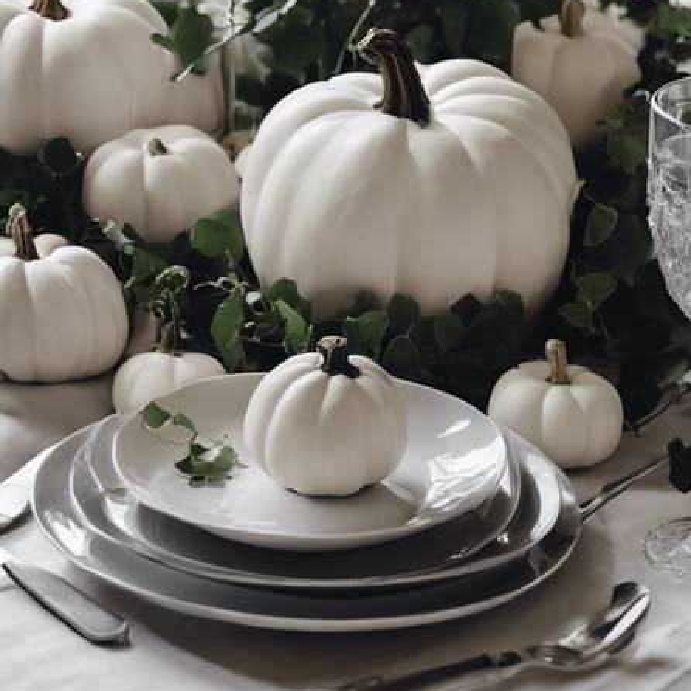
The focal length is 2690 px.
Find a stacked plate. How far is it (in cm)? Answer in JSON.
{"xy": [298, 541], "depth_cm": 135.7}
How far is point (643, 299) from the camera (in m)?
1.656
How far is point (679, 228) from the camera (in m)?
1.463
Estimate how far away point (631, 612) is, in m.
1.380
